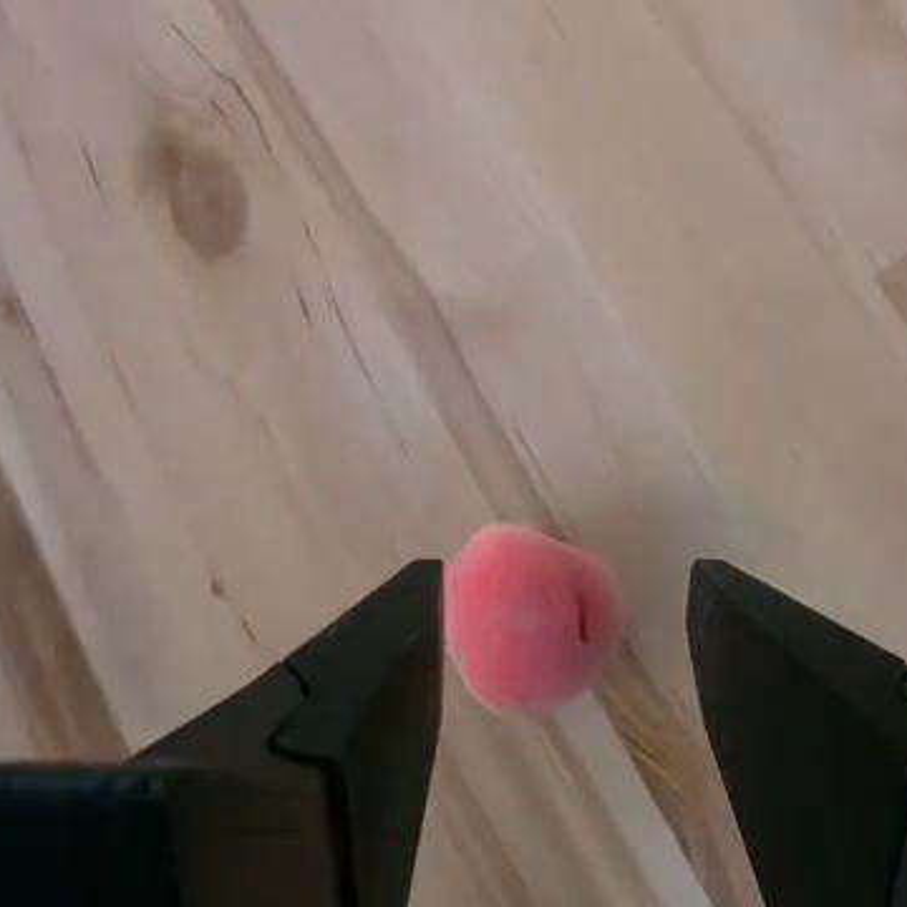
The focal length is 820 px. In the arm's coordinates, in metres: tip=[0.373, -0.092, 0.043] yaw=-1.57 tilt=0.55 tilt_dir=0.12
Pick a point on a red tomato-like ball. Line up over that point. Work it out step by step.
Red tomato-like ball: pixel (532, 603)
Where the gripper would land: (580, 607)
Offset right in the picture ≈ -0.008 m
Offset up in the picture ≈ 0.001 m
Picture right, in the arm's axes = (cos(yaw), sin(yaw)) = (cos(-1.57), sin(-1.57)) = (0.001, -1.000)
Picture up, in the arm's axes = (-sin(yaw), cos(yaw)) = (1.000, 0.001)
Move = offset right × picture right + offset up × picture up = -0.008 × (0.001, -1.000) + 0.001 × (1.000, 0.001) = (0.001, 0.008) m
New position = tip + move = (0.373, -0.092) + (0.001, 0.008) = (0.374, -0.084) m
Distance to move = √(0.001² + 0.008²) = 0.008 m
Lined up before the move (within 0.02 m)? 0.008 < 0.02, so yes
